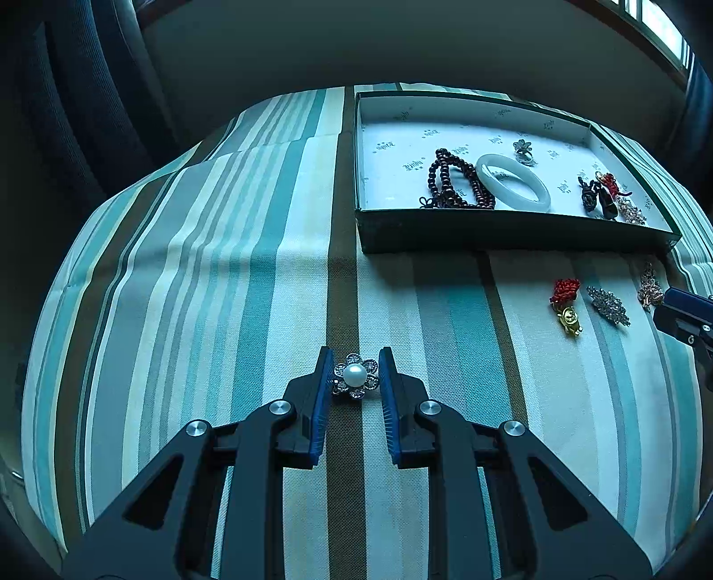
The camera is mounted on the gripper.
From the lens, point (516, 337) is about 13.1 centimetres away.
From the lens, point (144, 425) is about 11.5 centimetres away.
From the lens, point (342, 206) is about 19.4 centimetres away.
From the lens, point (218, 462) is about 6.1 centimetres away.
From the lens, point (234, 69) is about 49.5 centimetres away.
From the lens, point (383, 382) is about 9.8 centimetres away.
